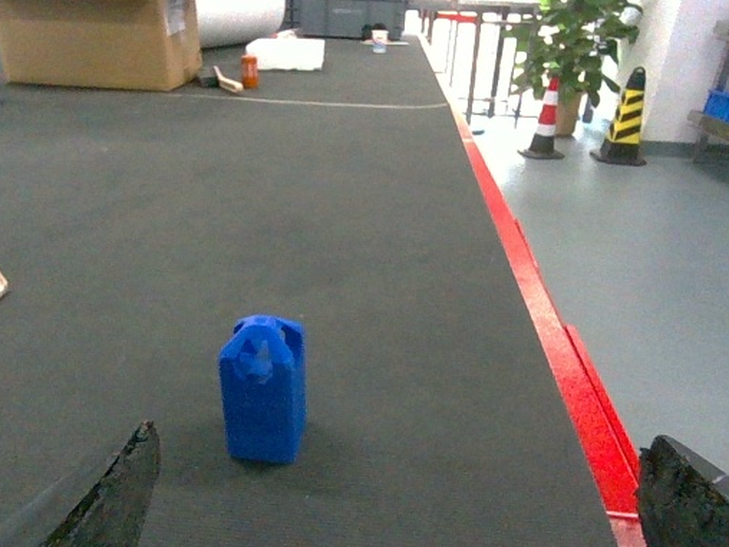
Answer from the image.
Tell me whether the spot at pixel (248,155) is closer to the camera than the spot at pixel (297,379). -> No.
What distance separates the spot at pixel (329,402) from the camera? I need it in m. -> 0.421 meters.
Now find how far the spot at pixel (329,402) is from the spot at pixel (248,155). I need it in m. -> 0.683 meters.
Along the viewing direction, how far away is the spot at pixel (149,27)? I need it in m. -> 1.408 meters.
